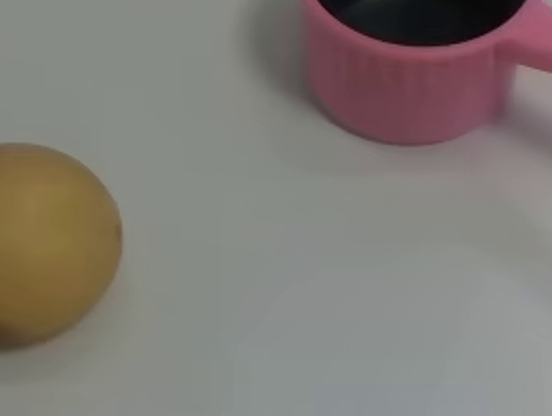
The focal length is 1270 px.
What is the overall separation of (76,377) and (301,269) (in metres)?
0.083

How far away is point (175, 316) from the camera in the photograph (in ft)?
1.400

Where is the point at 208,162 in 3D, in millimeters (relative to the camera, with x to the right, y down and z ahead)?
(-24, -16, 464)

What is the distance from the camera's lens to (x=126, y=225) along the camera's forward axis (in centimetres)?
44.9

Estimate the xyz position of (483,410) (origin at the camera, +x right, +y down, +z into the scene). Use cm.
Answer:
(6.6, 6.4, 40.4)

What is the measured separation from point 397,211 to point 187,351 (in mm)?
91

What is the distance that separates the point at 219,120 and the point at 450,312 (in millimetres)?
116

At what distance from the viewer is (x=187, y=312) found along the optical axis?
42.8 centimetres

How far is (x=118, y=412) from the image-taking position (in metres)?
0.406

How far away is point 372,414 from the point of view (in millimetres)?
404

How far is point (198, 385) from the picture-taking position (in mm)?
411

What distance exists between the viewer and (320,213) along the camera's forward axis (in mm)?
450

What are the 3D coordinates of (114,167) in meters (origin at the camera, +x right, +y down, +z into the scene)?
(-0.058, -0.015, 0.464)

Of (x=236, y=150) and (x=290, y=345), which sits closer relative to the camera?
(x=290, y=345)

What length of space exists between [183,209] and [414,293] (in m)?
0.087

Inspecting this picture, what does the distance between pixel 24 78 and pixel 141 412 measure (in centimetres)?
15.1

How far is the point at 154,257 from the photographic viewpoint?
440mm

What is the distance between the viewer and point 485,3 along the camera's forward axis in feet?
1.570

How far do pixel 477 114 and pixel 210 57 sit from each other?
10.7cm
